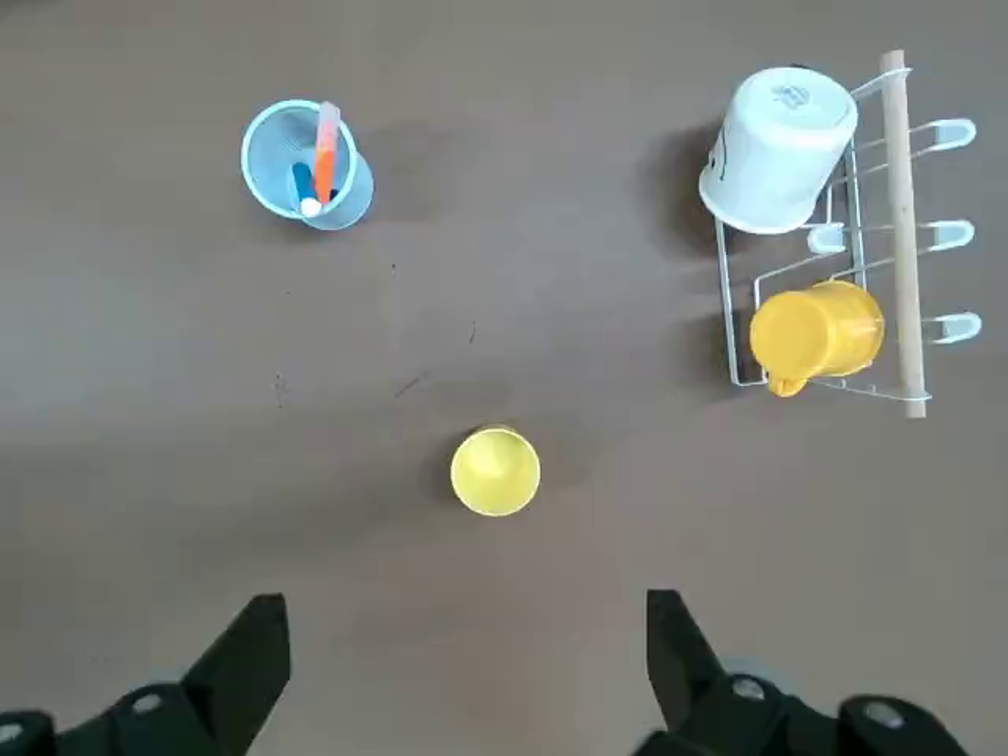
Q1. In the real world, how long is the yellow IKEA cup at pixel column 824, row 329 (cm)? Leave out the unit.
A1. 9.5

